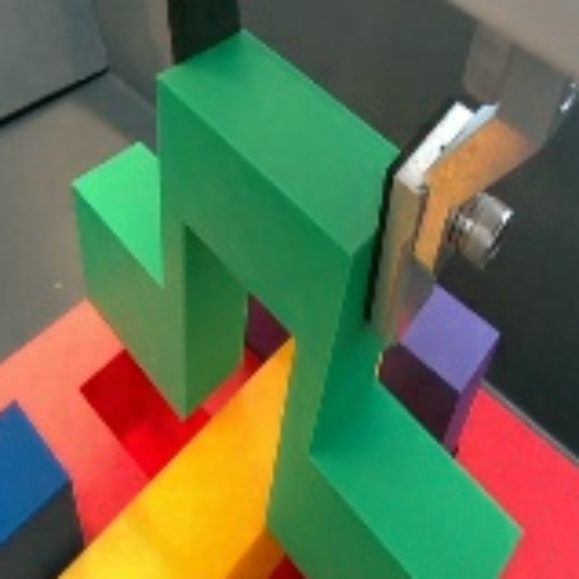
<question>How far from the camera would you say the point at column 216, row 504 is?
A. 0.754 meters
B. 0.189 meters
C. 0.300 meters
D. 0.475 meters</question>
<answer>B</answer>
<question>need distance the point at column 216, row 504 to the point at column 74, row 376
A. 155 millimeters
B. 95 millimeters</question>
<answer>B</answer>
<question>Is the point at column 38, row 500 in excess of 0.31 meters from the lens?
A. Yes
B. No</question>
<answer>B</answer>
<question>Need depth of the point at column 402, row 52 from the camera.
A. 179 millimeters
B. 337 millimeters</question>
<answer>B</answer>
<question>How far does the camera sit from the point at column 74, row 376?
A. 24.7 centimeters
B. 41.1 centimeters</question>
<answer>A</answer>
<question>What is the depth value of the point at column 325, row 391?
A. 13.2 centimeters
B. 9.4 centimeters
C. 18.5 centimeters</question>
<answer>A</answer>
